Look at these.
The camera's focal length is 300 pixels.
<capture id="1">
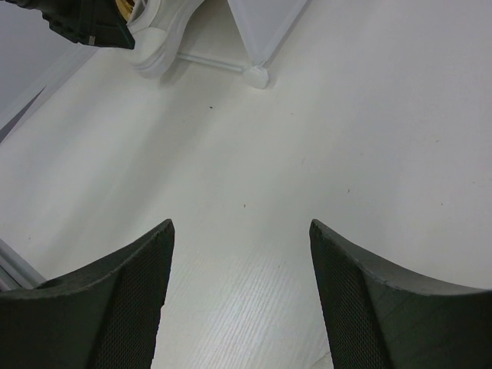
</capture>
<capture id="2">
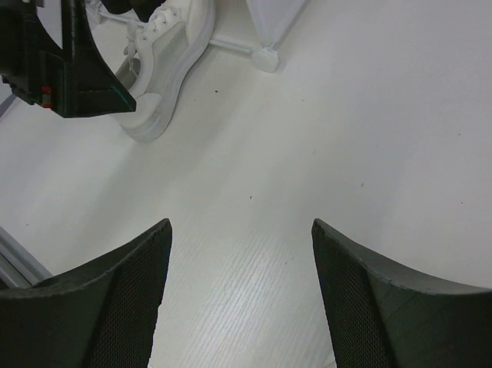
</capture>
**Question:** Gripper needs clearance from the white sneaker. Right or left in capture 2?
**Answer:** Right.

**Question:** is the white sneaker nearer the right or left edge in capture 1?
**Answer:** Left.

